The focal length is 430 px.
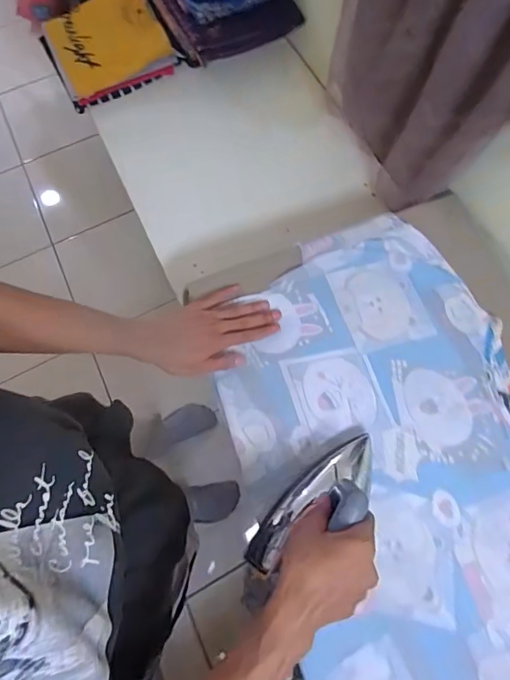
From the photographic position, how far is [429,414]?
63.9 centimetres

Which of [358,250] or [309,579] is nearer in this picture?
[309,579]

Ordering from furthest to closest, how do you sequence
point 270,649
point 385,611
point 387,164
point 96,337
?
point 387,164 > point 385,611 > point 96,337 > point 270,649

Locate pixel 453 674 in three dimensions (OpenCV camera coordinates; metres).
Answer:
(0.221, 0.356, 0.593)

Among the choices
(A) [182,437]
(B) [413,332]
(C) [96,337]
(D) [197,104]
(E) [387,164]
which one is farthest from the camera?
(A) [182,437]

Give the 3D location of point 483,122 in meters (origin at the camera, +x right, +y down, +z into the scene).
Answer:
(0.290, -0.284, 0.504)

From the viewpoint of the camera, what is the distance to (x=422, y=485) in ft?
2.039

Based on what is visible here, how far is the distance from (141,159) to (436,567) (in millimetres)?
887

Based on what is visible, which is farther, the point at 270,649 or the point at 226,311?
the point at 226,311

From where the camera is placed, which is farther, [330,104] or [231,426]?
[330,104]

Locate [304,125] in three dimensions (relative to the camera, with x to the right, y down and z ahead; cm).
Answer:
(10.5, -46.7, 82.7)

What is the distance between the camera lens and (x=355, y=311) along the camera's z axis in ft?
2.138

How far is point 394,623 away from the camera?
1.950 feet

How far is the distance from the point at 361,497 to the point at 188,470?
99.7 cm

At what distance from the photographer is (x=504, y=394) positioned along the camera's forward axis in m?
0.645

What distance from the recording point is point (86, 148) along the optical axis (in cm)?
158.2

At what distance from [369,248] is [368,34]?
0.357 metres

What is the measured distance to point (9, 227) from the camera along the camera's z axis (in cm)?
157.4

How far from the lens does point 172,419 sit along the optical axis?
147.6cm

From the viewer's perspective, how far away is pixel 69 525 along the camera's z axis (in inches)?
15.45

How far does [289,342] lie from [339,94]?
0.516 m

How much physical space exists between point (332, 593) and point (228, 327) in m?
0.317

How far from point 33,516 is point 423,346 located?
0.527 meters
